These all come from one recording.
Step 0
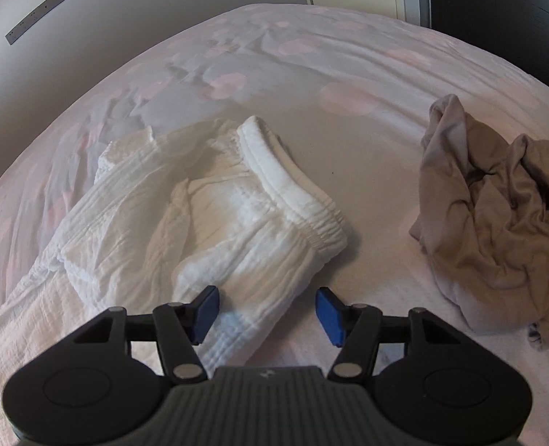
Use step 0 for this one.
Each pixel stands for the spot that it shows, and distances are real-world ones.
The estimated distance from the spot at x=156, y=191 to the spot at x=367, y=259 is 15.6 centimeters.
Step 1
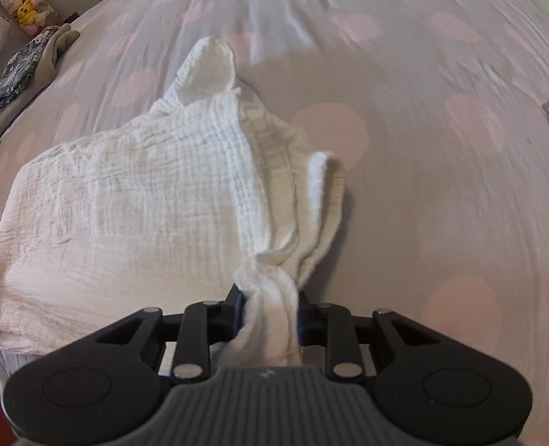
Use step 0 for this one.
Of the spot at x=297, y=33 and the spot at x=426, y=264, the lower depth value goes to the spot at x=426, y=264.
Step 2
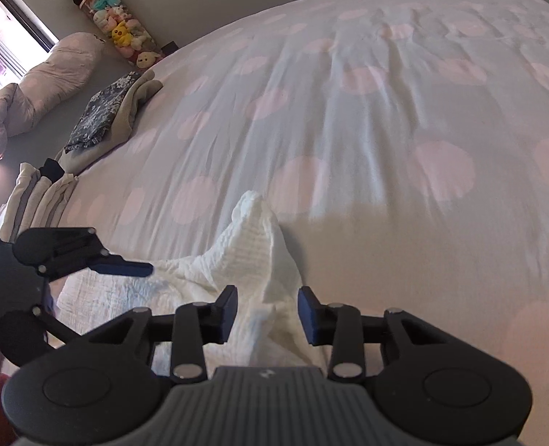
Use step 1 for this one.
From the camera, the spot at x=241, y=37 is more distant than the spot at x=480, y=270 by 13.1 centimeters.
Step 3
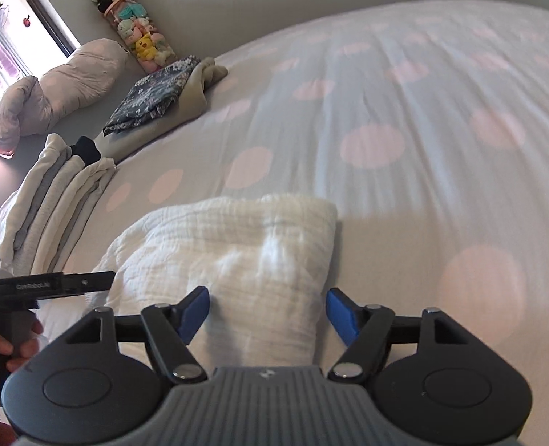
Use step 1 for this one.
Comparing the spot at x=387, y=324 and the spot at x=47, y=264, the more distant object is the spot at x=47, y=264.
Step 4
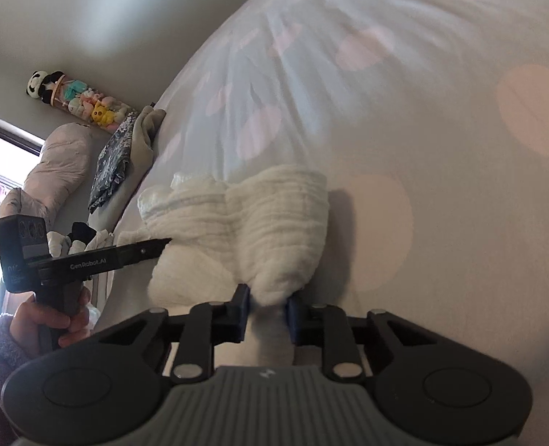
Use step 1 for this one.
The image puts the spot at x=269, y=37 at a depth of 27.2 centimeters.
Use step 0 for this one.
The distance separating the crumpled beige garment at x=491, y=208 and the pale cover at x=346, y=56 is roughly 31.4 centimeters.
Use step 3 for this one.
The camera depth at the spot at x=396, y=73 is 33.2 centimeters.
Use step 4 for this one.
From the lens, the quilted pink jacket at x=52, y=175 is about 125.7 centimeters away.
